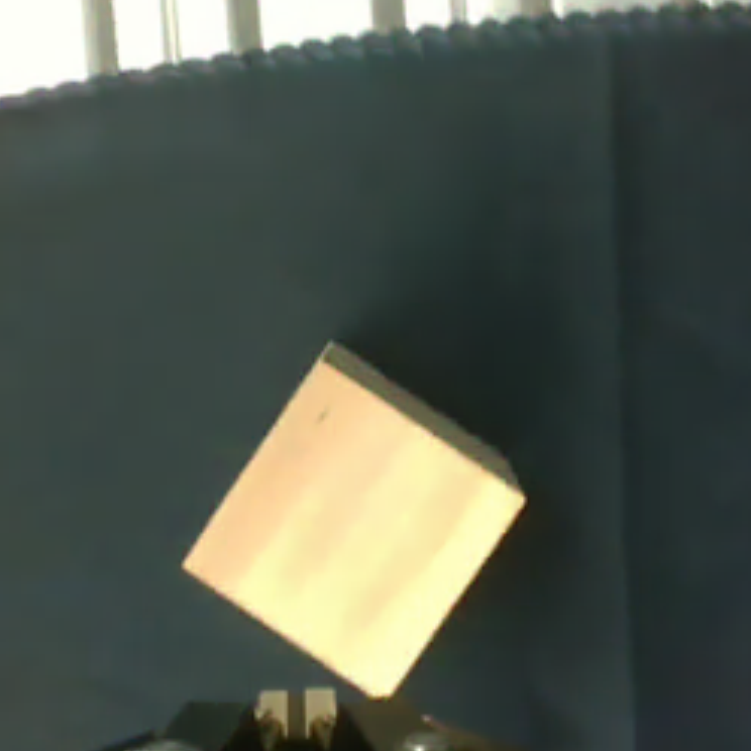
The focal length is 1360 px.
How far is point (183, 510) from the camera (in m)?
0.385
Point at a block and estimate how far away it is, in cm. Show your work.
Location: (367, 507)
Opposite edges: (256, 453), (458, 592)
Size in the image = √((458 - 256)² + (592 - 453)²) = 245 px
True size ≈ 5.8 cm
Distance from the camera = focal length × true size / size in the image = 1360 × 5.8 / 245 = 32.2 cm
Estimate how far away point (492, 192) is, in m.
0.374
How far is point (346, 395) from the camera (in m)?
0.323
